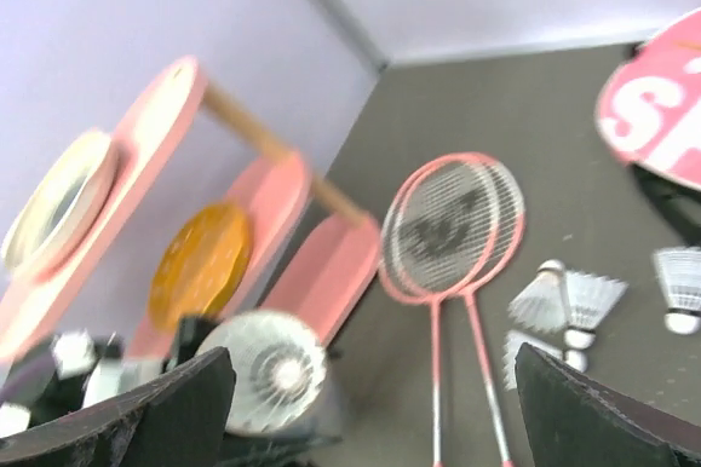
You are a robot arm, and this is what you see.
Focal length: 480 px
**How much reach is still needed along the approach axis to get level with the shuttlecock at (693, 274), in inches? Round it. Tell me briefly.**
8 in in the pointing direction.

**how much left or right till im lined up with the shuttlecock at (693, 274)
[inches] Round it. Reply in plain English.**
11 in to the right to line up with the shuttlecock at (693, 274).

